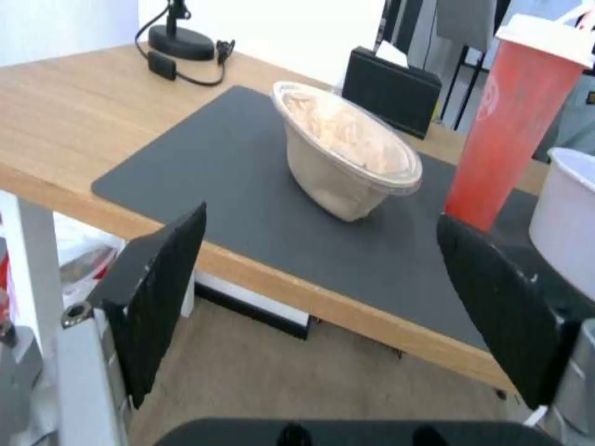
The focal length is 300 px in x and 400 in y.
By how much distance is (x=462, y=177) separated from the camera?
1.163 feet

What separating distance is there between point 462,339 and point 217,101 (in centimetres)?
42.9

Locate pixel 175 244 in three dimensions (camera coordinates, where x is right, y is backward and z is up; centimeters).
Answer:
(-4.2, -10.3, -0.5)

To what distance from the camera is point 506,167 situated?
0.321 meters

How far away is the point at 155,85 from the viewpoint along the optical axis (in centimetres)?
48.4

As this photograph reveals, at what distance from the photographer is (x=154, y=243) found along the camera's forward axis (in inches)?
3.81

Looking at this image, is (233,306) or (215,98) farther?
(233,306)

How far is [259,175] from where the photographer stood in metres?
0.355

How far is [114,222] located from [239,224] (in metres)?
0.108

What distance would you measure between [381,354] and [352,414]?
10.69 inches

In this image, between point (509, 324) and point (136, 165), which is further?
point (136, 165)

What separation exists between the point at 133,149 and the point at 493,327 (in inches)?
13.72

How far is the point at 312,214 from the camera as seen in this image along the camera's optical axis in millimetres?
324

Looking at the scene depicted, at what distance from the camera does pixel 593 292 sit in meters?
0.331

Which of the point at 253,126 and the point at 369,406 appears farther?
the point at 369,406

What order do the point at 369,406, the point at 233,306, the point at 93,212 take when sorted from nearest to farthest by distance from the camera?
the point at 93,212 → the point at 369,406 → the point at 233,306

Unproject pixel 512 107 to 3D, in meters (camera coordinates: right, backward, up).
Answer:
(0.218, -0.301, 0.088)

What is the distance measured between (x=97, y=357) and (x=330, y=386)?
1.119m

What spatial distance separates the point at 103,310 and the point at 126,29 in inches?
43.71

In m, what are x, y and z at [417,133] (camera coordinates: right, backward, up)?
(0.264, -0.657, 0.149)

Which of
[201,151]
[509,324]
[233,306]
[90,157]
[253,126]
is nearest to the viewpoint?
[509,324]

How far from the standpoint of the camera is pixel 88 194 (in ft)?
0.857

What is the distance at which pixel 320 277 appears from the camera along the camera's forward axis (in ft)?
0.845
